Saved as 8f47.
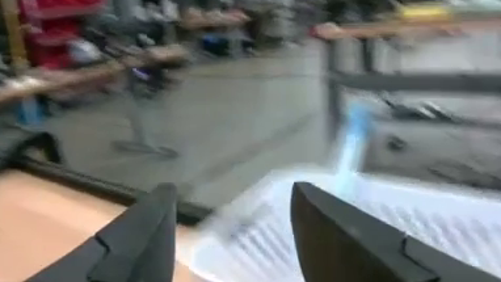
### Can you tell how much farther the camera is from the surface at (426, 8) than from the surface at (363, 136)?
2.06 metres.

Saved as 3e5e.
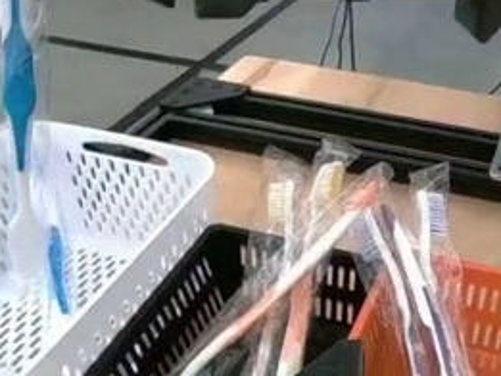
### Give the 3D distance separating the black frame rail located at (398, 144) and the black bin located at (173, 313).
0.26 metres.

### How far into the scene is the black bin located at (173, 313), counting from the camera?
0.35 metres.

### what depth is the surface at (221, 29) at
3.16 metres.

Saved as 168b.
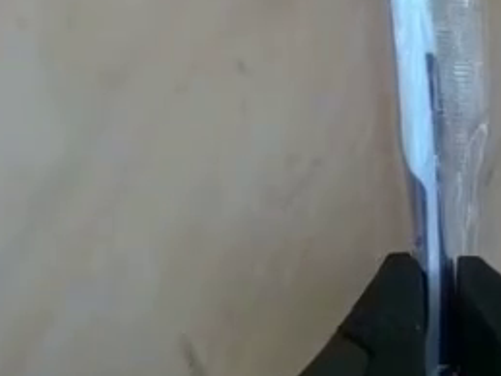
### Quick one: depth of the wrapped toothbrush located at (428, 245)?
0.11 metres.

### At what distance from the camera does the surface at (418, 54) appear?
0.11 metres.

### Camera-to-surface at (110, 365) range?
0.11 metres.

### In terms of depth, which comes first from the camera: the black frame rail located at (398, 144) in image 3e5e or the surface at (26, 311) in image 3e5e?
The surface at (26, 311) in image 3e5e.

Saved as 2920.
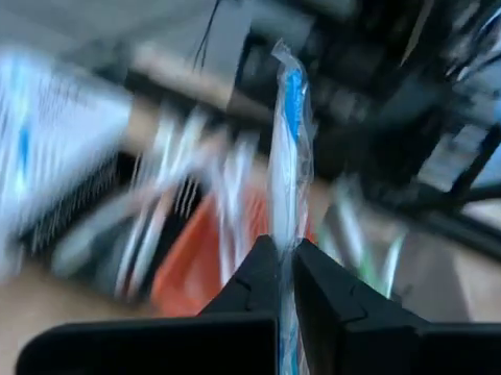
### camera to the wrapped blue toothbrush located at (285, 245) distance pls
0.10 metres.

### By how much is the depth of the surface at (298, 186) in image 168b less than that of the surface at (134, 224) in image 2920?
0.20 metres.

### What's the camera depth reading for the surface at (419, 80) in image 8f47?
2.44 metres.

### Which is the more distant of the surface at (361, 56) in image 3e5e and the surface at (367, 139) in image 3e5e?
The surface at (361, 56) in image 3e5e.

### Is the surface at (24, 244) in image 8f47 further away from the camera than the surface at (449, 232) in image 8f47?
Yes.

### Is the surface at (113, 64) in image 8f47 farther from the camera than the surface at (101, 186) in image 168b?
Yes.

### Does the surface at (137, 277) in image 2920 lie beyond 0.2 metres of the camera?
Yes.

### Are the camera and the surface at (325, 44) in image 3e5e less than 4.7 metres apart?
Yes.

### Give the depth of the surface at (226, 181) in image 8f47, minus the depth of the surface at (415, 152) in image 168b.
2.52 metres.

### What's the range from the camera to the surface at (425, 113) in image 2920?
0.19 metres.

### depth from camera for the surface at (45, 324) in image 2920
0.26 metres.

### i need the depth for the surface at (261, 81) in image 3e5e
0.65 metres.

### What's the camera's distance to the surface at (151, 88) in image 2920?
0.53 metres.

